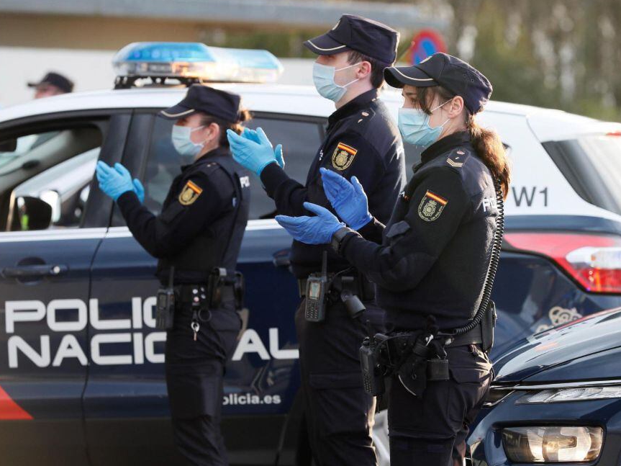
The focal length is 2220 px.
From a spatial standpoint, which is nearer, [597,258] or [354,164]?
[354,164]

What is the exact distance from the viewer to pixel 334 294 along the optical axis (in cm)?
744

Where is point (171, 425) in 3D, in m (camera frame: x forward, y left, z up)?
(8.91, 0.56, -0.77)

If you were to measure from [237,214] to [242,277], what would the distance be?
30 cm

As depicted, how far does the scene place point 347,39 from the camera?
770cm

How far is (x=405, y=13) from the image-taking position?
3405 centimetres

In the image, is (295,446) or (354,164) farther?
(295,446)

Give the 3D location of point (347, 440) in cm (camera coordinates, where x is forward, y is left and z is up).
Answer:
(755, -13, -71)

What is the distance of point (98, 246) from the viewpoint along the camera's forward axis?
9.17 m

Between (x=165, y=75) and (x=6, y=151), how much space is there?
0.93m

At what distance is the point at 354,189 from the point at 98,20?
2443 centimetres

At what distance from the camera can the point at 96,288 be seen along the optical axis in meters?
9.05

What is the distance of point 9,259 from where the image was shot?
9.21 meters

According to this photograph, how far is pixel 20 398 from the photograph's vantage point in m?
9.13

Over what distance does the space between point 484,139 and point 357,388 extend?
135 cm

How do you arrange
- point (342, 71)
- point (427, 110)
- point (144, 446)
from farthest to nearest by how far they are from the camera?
point (144, 446) → point (342, 71) → point (427, 110)

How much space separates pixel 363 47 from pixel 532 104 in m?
38.4

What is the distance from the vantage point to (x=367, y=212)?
6.81 meters

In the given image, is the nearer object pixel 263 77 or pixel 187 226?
pixel 187 226

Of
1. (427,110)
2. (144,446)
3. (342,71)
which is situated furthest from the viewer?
(144,446)

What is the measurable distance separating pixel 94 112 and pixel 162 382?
1271mm

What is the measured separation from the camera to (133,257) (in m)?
9.12

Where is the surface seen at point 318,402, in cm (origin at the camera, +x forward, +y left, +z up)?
(754, -3, -58)
